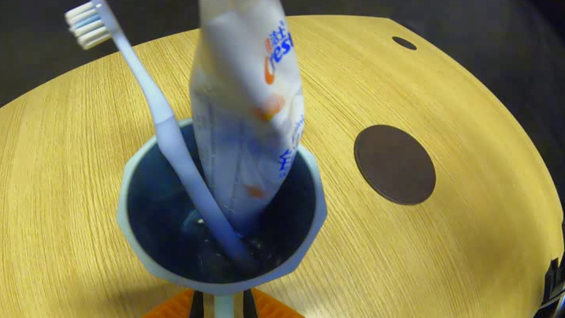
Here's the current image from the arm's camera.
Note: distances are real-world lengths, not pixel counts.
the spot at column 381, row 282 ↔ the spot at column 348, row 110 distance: 0.204 m
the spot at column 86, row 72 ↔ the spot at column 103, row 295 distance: 0.348 m
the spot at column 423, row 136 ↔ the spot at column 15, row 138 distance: 0.537 m
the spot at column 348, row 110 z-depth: 0.281 m
